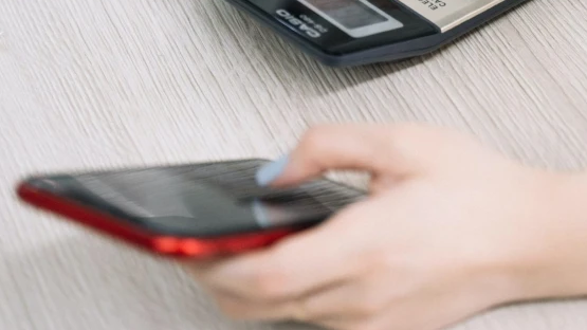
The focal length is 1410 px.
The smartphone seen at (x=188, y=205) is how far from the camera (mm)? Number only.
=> 483
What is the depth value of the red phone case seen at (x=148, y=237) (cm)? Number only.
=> 45
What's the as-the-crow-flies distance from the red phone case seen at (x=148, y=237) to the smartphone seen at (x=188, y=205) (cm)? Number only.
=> 4
